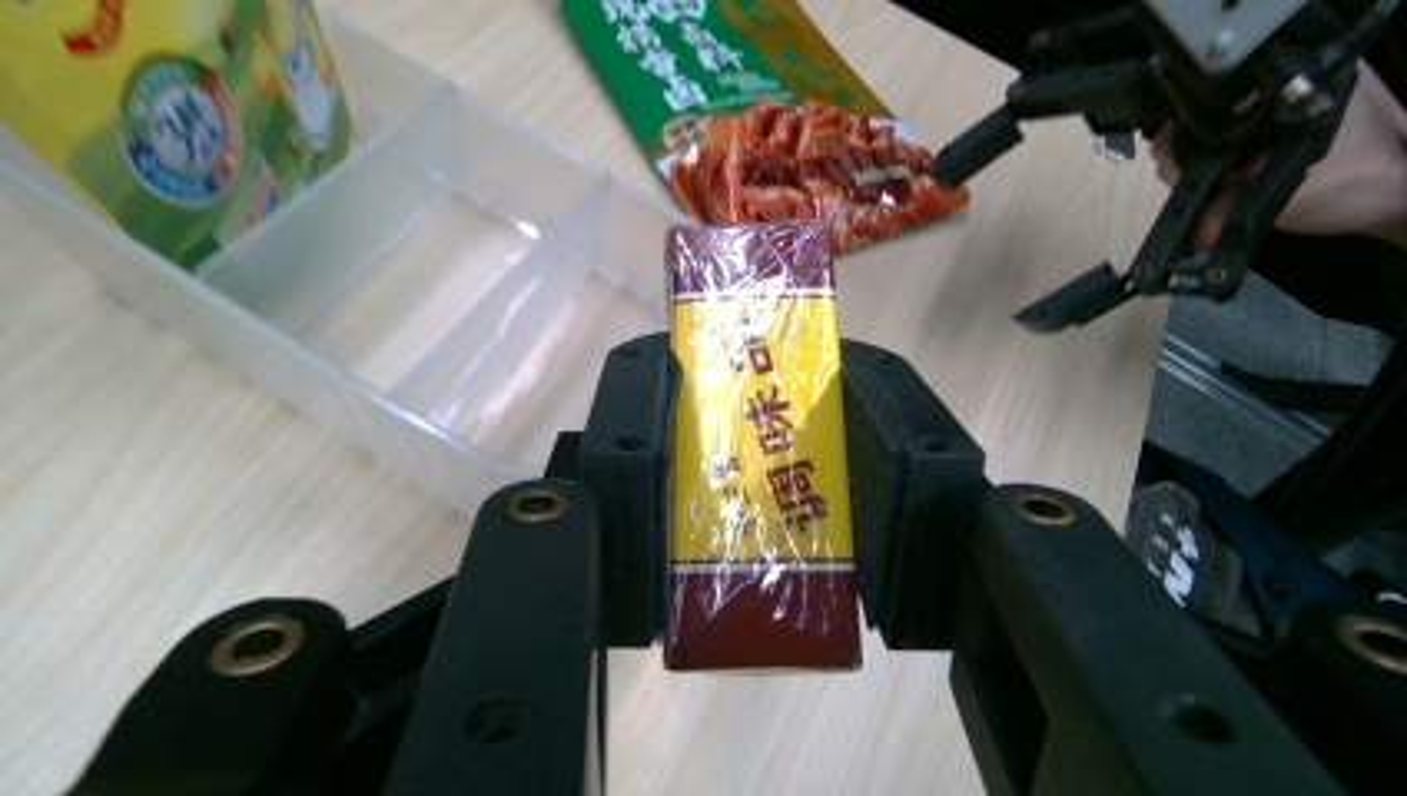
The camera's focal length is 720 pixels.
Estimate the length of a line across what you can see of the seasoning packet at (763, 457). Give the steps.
True size ≈ 6.9 cm
Endpoints: (763, 227), (763, 668)
Size in pixels = 668 - 227 = 441 px
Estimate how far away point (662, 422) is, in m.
0.09
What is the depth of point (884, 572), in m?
0.09
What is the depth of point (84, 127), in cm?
18.5
